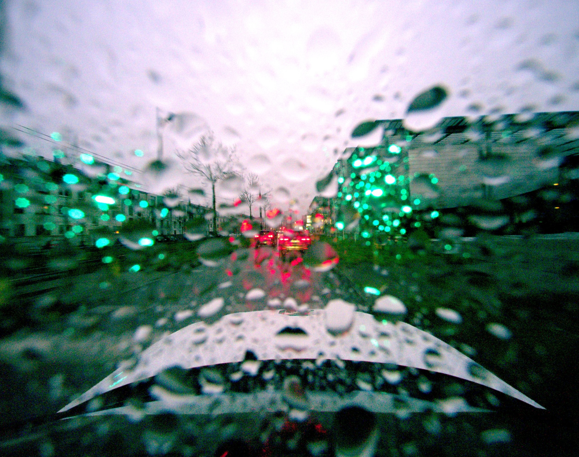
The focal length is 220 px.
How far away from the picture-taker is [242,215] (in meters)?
68.3

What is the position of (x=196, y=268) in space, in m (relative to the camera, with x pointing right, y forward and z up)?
(-3.98, 8.86, -1.68)

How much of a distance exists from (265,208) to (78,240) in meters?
34.5

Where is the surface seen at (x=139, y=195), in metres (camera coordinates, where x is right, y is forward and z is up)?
(-38.98, 54.87, 7.89)

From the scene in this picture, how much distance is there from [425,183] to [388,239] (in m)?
27.1

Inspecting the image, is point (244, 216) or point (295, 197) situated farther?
point (244, 216)

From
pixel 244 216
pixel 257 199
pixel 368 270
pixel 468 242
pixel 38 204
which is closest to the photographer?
pixel 368 270

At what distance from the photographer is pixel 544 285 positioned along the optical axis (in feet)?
16.3

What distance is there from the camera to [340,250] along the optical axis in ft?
47.5

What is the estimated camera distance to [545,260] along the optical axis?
25.8 ft

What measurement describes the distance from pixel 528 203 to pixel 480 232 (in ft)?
97.3

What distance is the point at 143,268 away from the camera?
29.1ft

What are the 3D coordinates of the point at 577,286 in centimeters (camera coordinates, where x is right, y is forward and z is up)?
(624, 476, -128)

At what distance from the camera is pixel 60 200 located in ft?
114

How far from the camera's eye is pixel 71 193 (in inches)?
1446

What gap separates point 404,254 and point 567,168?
164 feet

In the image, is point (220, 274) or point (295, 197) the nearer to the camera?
point (220, 274)

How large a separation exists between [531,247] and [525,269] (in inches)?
270

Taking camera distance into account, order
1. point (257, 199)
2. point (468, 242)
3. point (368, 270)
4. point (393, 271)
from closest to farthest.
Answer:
point (393, 271), point (368, 270), point (468, 242), point (257, 199)

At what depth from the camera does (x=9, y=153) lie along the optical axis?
4.09 metres

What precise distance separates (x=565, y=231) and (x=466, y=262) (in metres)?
27.1

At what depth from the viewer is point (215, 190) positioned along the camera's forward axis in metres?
16.1

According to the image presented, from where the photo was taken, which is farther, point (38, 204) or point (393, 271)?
point (38, 204)
